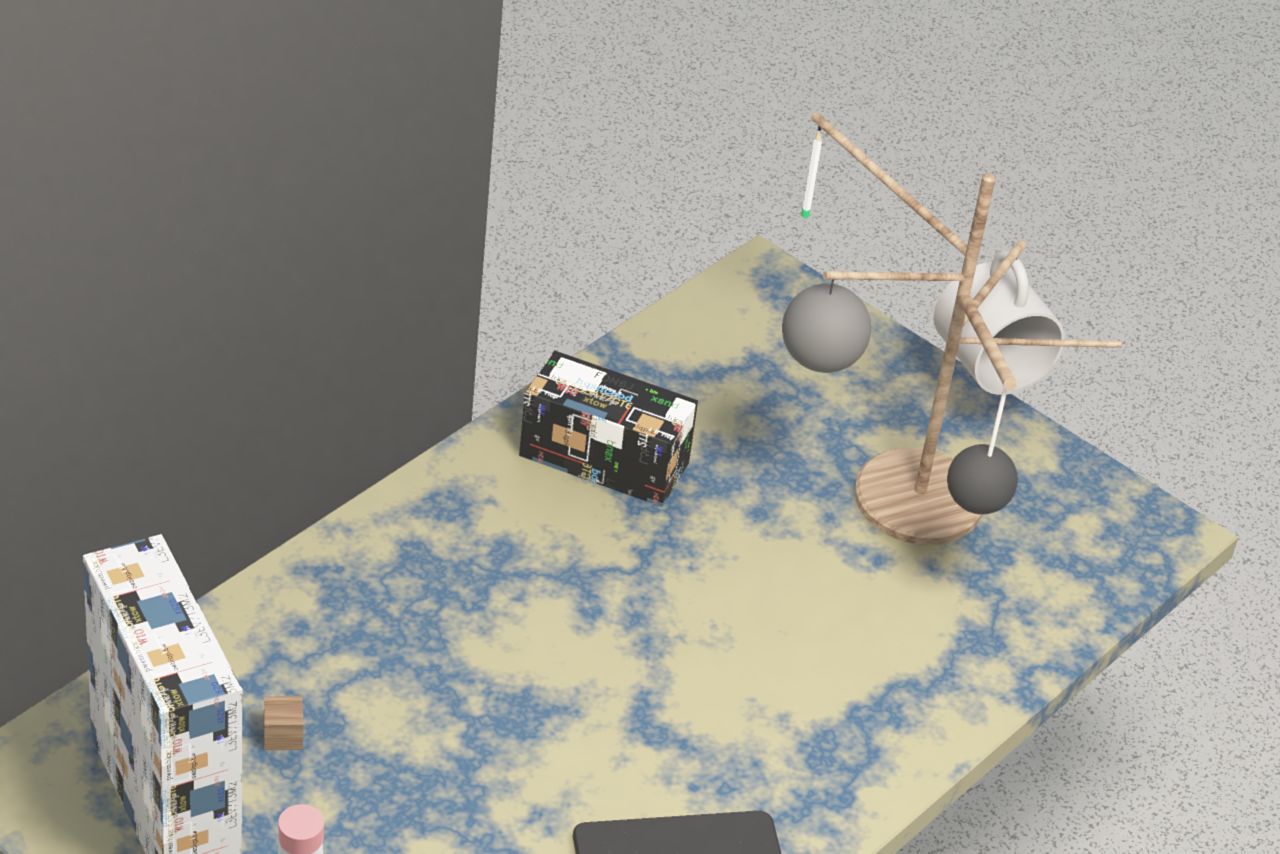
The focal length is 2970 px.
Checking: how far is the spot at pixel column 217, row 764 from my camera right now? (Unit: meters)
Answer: 2.15 m.
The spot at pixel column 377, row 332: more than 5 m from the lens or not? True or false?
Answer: False.
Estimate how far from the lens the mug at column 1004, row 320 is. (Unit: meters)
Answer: 2.57 m.
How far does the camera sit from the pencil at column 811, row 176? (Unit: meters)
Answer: 2.53 m.
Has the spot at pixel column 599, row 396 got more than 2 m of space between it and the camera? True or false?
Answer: True.
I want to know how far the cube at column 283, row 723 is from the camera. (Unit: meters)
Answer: 2.31 m.
